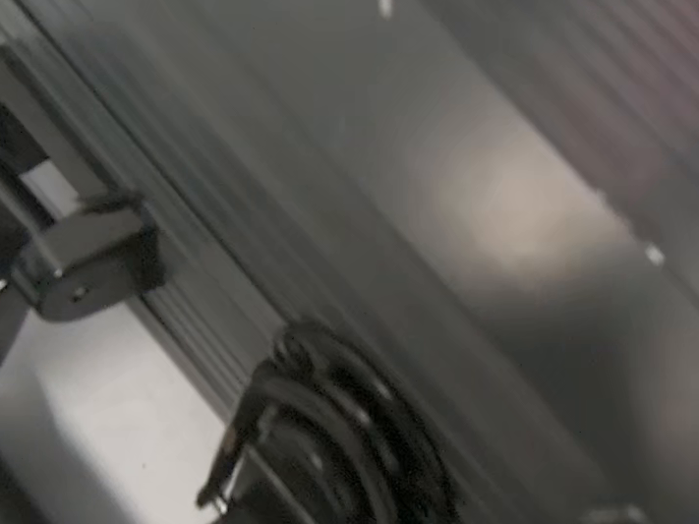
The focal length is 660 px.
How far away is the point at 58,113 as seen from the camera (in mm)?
105

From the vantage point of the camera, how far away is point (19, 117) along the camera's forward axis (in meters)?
0.104

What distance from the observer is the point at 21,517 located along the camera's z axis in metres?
0.101

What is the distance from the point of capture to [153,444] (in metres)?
0.135

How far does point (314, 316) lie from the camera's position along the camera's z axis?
0.262ft

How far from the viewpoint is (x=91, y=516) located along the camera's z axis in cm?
12.5

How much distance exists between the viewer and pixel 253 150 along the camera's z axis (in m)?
0.074

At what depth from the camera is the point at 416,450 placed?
0.073 meters

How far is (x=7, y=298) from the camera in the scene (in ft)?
0.333
